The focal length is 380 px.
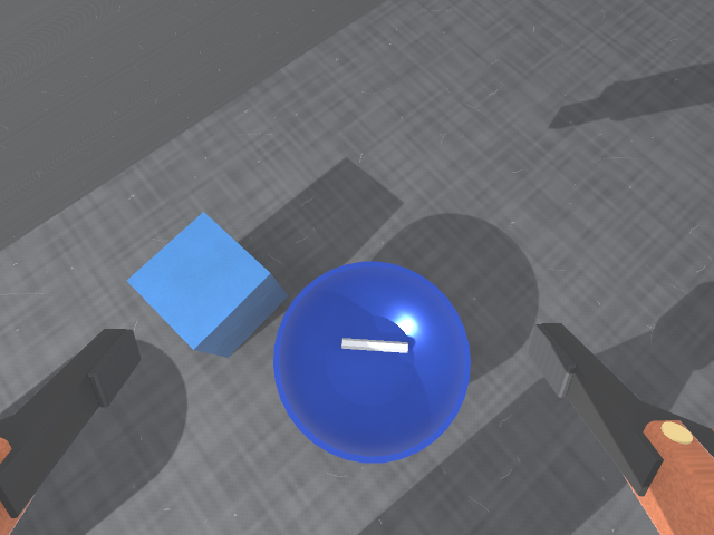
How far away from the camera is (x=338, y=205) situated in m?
0.262

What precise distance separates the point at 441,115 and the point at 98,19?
1.172ft

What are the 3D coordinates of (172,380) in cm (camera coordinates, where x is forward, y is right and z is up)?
(22.8, -11.0, -6.7)

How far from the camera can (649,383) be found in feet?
0.745

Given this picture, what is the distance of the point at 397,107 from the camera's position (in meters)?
0.286

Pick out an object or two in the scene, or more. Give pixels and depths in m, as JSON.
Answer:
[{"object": "bowl", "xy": [369, 383], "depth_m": 0.223}, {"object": "cube", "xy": [209, 288], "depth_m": 0.192}]

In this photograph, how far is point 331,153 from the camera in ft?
0.901

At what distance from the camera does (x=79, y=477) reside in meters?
0.213

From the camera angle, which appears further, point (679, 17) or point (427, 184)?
point (679, 17)

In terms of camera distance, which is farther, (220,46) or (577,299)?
(220,46)

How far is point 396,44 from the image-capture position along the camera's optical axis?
0.305 m

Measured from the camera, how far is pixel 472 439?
0.218 m

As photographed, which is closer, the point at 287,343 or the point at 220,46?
the point at 287,343

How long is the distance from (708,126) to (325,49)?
292mm

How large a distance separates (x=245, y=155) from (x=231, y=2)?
30.6 cm

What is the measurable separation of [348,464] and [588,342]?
0.161m

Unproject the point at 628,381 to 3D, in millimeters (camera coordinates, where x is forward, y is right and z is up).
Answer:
(227, 161, -68)

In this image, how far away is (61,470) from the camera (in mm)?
214
